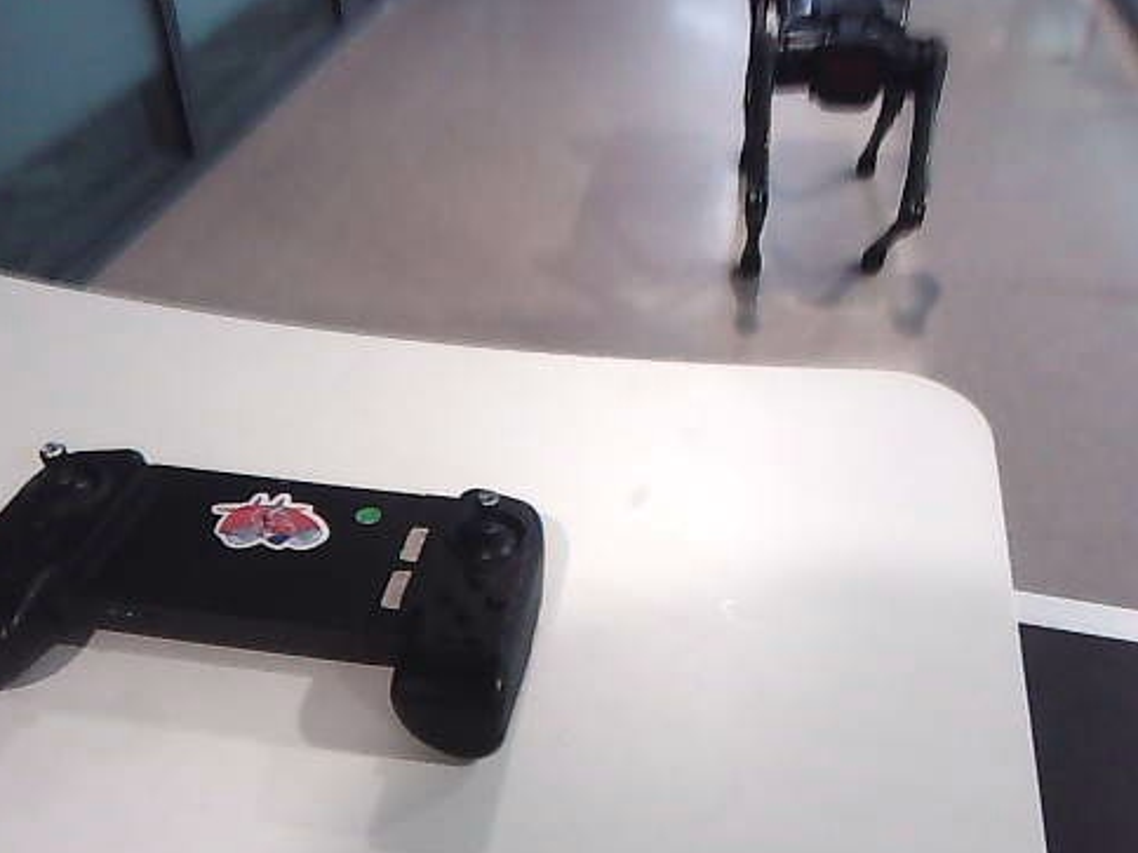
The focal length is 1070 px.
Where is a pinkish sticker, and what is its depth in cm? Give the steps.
Location: (269, 520)
Endpoints: (217, 522), (325, 522)
Size in pixels = 325 - 217 = 108 px
Real size: about 4.3 cm
Depth = focal length * real size / size in pixels = 1070 * 4.3 / 108 = 42.6 cm
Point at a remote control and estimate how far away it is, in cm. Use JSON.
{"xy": [414, 583], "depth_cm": 39.0}
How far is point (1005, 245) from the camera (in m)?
2.10
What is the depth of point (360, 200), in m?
2.27
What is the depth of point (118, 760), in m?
0.38
